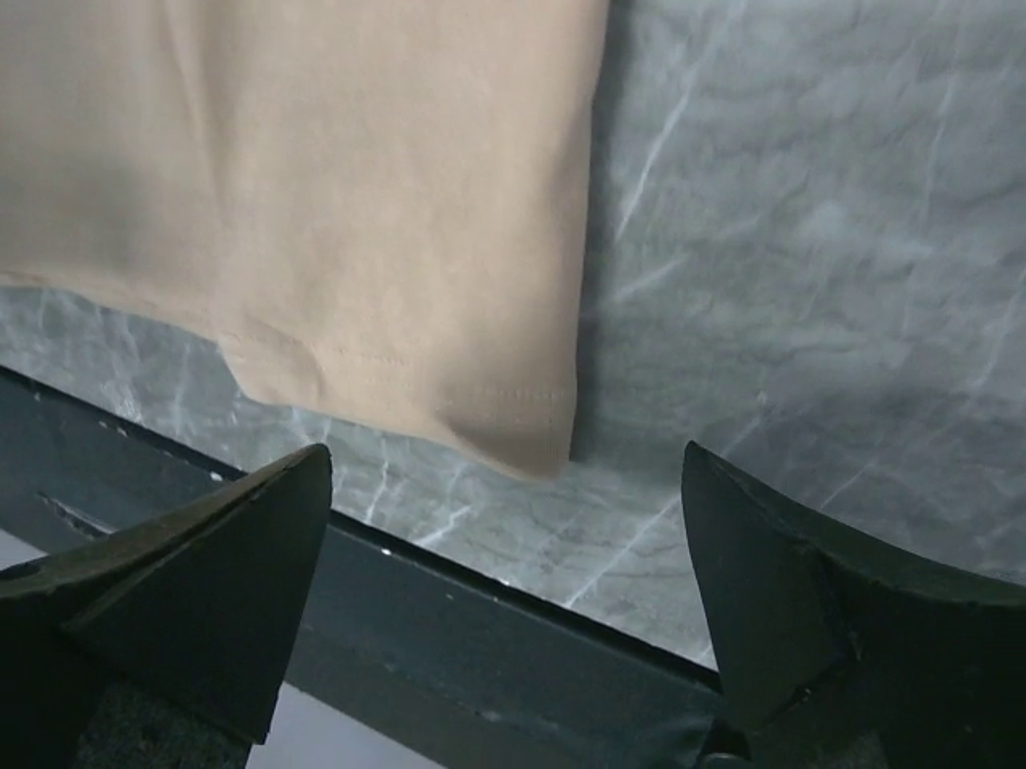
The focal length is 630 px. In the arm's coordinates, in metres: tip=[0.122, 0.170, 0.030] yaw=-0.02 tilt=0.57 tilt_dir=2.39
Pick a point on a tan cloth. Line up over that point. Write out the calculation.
Tan cloth: pixel (332, 188)
Going straight down, the gripper lands at: (534, 422)
Error right in the image ≈ -0.058 m
Error up in the image ≈ 0.054 m
Image right, in the arm's axes = (cos(yaw), sin(yaw)) = (cos(-0.02), sin(-0.02)) = (1.000, -0.020)
Image up, in the arm's axes = (-sin(yaw), cos(yaw)) = (0.020, 1.000)
Move = error right · image right + error up · image up = -0.058 · (1.000, -0.020) + 0.054 · (0.020, 1.000) = (-0.057, 0.055) m
Target = tip + move = (0.122, 0.170) + (-0.057, 0.055) = (0.065, 0.225) m
Length of the move = √((-0.057)² + 0.055²) = 0.079 m
Already lined up (within 0.02 m)? 0.079 ≥ 0.02, so no
